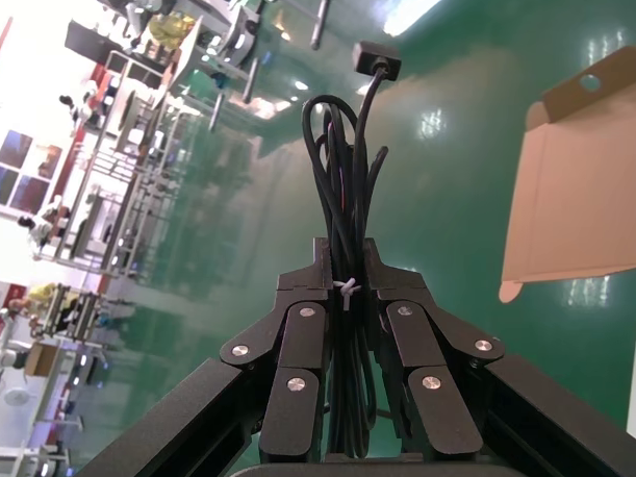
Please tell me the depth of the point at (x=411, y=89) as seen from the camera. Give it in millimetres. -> approximately 2109mm
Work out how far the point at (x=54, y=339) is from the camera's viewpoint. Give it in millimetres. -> approximately 6084mm
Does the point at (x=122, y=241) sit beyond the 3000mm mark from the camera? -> yep
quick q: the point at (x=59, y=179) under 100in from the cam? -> nope
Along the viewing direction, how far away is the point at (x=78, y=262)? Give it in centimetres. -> approximately 605.4cm
